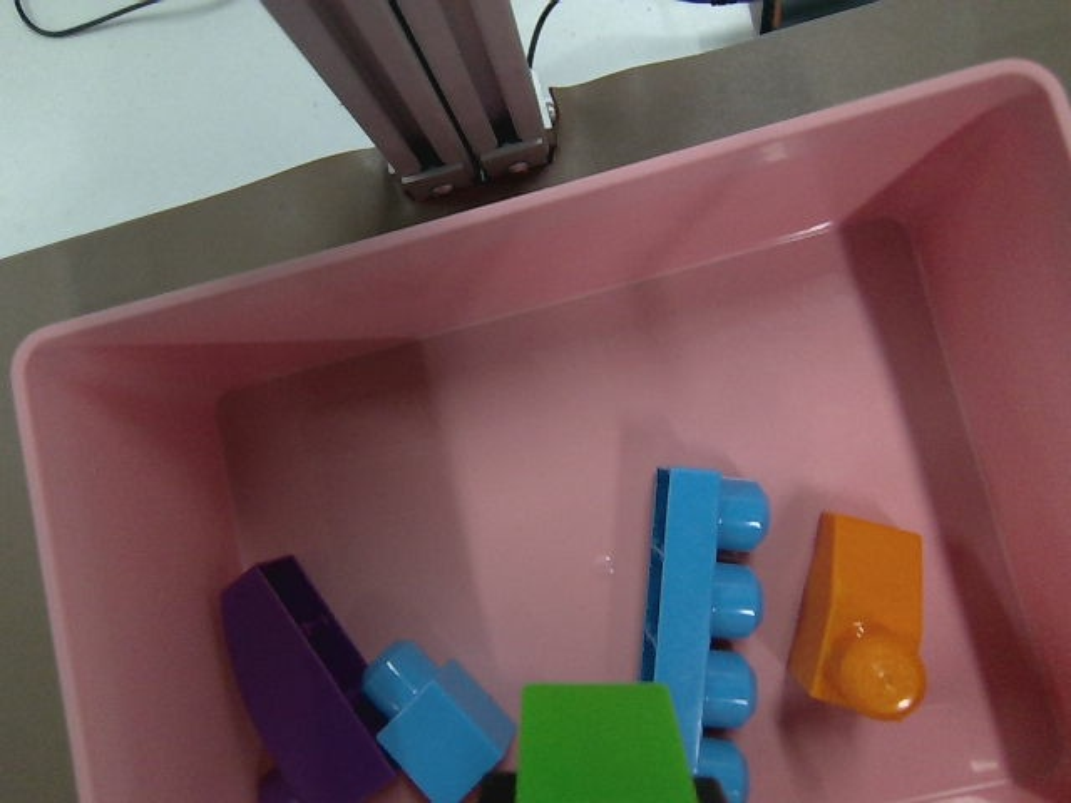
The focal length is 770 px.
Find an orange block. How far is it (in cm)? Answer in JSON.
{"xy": [860, 619], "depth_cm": 26.3}
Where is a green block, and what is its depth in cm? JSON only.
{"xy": [603, 743], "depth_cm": 13.5}
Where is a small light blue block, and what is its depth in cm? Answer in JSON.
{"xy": [430, 720], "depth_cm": 28.2}
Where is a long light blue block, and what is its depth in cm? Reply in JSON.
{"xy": [686, 586], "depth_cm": 27.6}
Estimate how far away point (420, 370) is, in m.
0.329
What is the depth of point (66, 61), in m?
0.502
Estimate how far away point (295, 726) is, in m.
0.289
